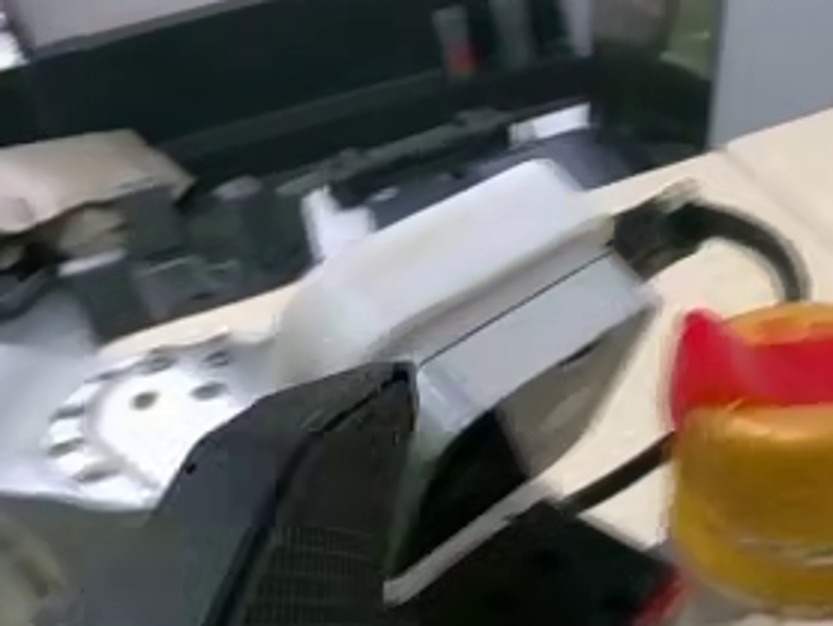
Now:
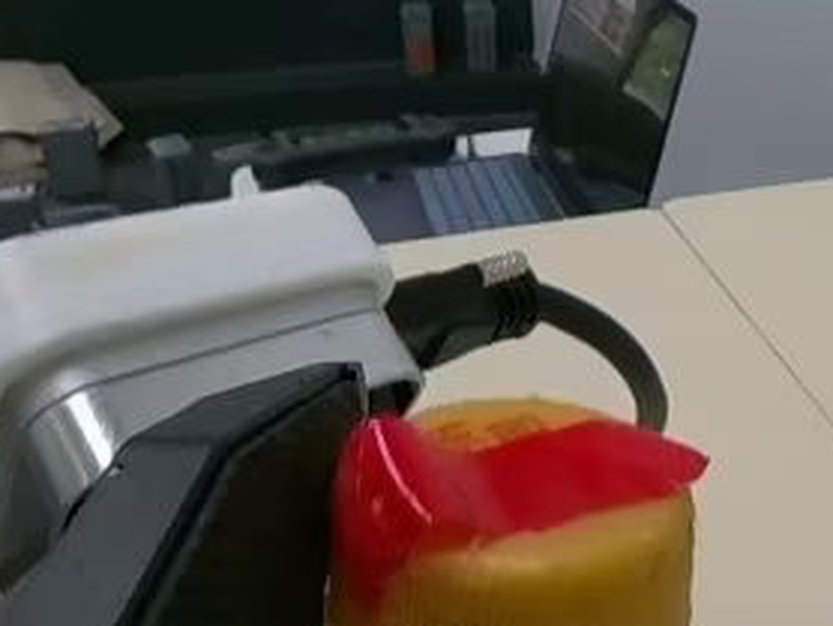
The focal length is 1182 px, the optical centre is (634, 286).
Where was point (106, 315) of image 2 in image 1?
moved
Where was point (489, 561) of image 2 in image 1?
moved
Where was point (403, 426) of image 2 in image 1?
moved
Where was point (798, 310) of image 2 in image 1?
out of view
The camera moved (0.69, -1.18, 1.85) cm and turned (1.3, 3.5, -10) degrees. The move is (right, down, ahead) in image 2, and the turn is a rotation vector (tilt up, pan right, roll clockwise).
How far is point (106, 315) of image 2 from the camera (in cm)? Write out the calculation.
Match in image 1: it moved, so can't triangulate
Depth by eye ≈ 12.1 cm
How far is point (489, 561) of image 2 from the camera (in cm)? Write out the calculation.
Match in image 1: it moved, so can't triangulate
Depth by eye ≈ 8.5 cm
